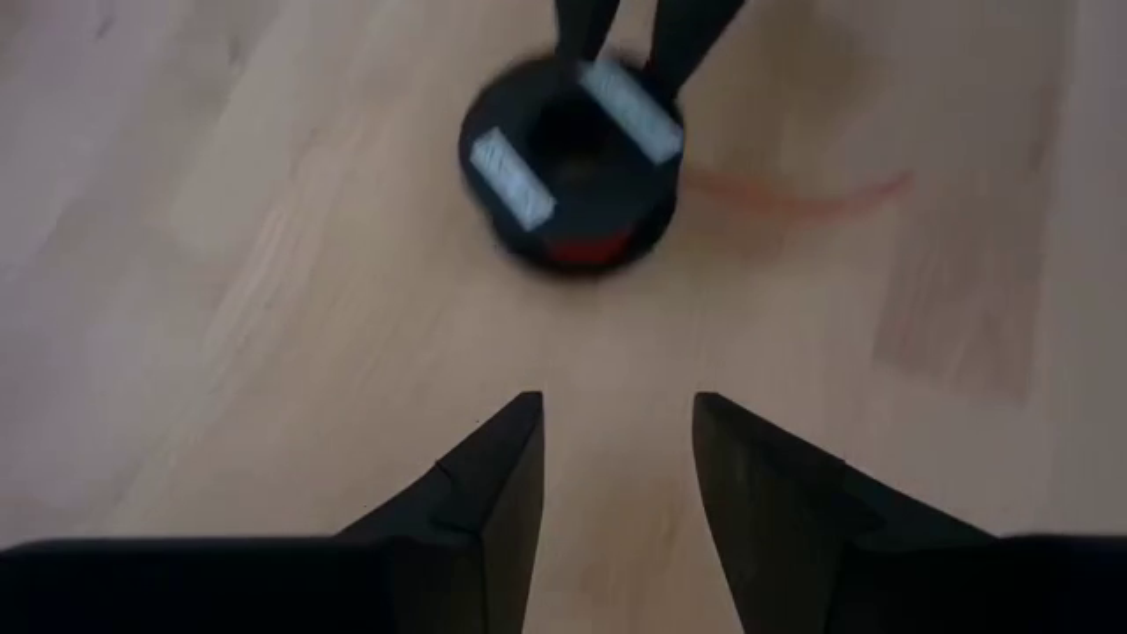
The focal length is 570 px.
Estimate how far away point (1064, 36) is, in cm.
19.5
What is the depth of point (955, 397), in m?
0.166
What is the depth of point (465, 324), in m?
0.191
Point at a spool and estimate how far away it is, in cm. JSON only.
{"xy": [573, 159], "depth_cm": 17.0}
